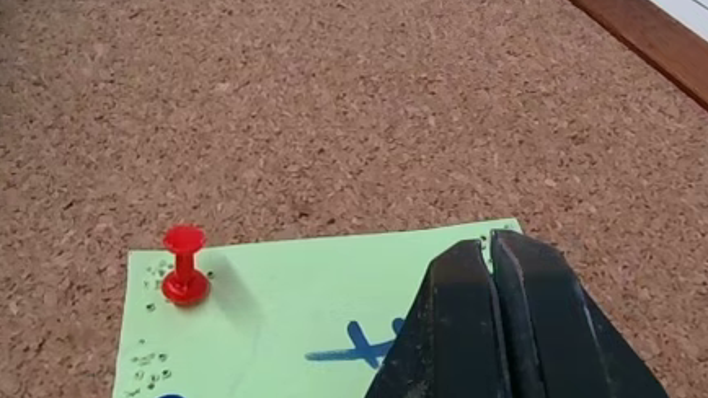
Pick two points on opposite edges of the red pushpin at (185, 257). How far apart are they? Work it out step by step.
Actual size ≈ 1.5 cm
Edge pixels: (185, 225), (185, 305)
Size in the image = 305 - 225 = 80 px
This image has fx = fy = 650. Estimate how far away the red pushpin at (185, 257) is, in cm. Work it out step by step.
Distance from the camera = focal length × actual size / size in the image = 650 × 1.5 / 80 = 12.2 cm
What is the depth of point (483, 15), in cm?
17.3
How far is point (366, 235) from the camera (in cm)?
12.7
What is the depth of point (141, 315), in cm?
11.4
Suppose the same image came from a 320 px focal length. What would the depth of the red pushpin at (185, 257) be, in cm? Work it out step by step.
Distance from the camera = focal length × actual size / size in the image = 320 × 1.5 / 80 = 6.0 cm
